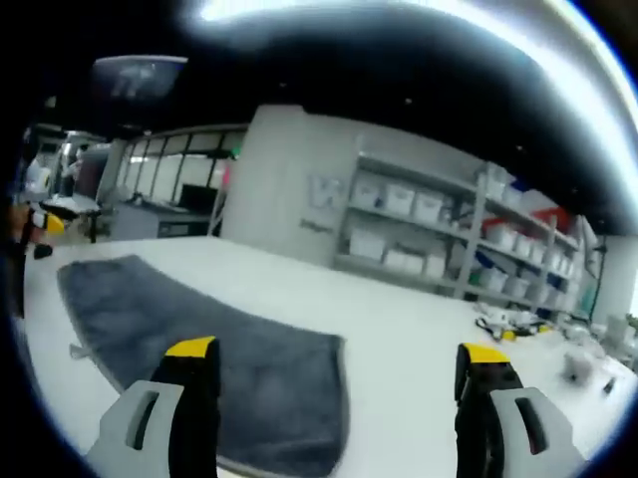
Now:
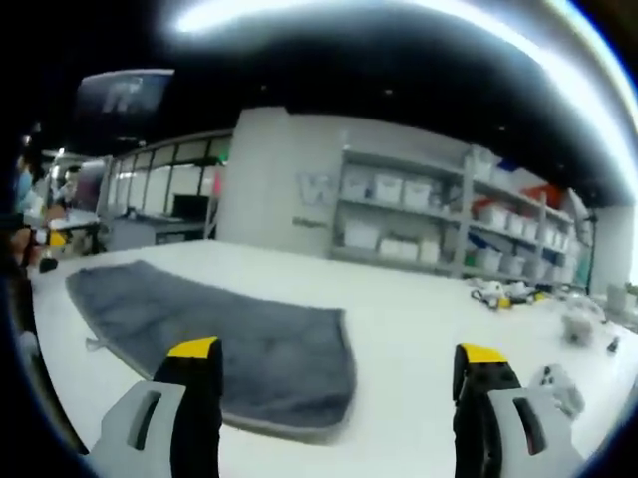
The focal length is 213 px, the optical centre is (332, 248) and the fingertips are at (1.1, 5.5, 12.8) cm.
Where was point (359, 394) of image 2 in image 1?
[350, 441]
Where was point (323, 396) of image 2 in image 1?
[313, 445]
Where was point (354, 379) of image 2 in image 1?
[346, 426]
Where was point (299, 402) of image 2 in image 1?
[287, 449]
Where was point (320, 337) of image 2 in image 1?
[314, 369]
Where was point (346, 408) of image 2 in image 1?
[335, 462]
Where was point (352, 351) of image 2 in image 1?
[347, 390]
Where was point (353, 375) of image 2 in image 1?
[346, 421]
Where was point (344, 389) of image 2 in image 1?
[335, 439]
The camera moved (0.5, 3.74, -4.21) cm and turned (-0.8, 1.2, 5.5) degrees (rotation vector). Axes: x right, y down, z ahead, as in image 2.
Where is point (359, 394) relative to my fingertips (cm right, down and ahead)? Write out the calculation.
Same point in image 1: (350, 441)
Lens distortion: too large to triangulate
Depth by eye: about 21.5 cm
Right of the camera: about 3.3 cm
Down from the camera: about 17.8 cm
From the fingertips = (right, down, depth) - fingertips = (3.3, 17.8, 21.5) - (1.1, 5.5, 12.8) = (2.2, 12.3, 8.7) cm
Between the fingers? no
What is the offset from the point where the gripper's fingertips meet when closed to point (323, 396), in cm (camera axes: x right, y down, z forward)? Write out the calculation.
Same point in image 1: (313, 445)
Lens distortion: too large to triangulate
Depth by eye: about 19.2 cm
Right of the camera: about -1.0 cm
Down from the camera: about 16.3 cm
From the fingertips = (right, down, depth) - fingertips = (-1.0, 16.3, 19.2) - (1.1, 5.5, 12.8) = (-2.1, 10.8, 6.4) cm
Between the fingers? no
